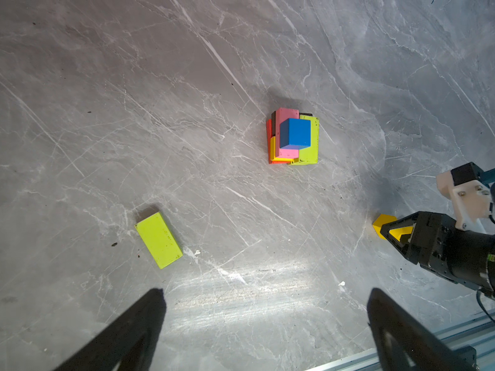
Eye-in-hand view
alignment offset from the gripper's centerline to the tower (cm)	right by 3.5, up by 2.1
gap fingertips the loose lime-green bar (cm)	20.8
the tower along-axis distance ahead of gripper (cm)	17.9
